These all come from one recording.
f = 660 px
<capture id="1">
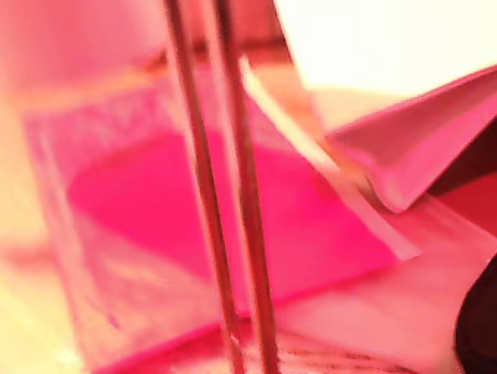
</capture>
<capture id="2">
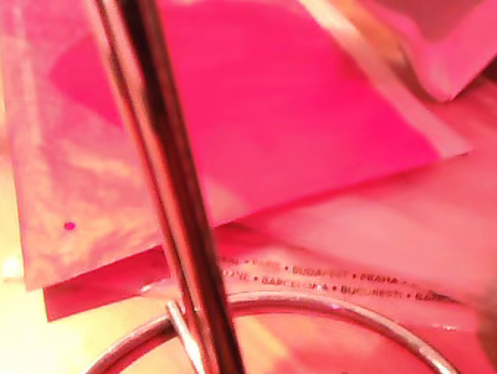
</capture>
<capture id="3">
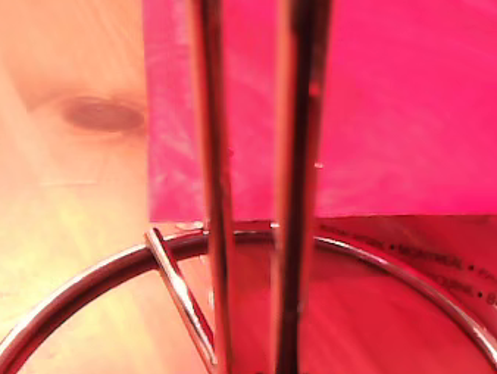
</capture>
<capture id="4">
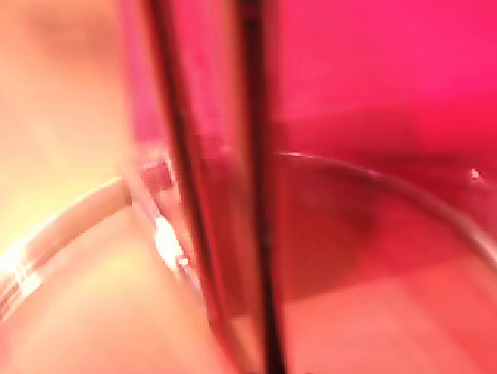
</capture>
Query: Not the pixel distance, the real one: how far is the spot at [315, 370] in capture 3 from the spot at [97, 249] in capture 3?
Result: around 7.2cm
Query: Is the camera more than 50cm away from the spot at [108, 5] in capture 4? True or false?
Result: false
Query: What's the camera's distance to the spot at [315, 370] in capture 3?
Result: around 16.2cm
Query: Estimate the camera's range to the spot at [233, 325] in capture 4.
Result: around 15.1cm
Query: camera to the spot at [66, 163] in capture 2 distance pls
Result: around 27.6cm
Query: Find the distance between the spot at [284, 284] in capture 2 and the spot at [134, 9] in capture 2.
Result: around 16.8cm
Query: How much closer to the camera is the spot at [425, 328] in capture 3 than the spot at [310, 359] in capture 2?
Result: 3.1cm
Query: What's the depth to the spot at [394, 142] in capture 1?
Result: around 34.0cm
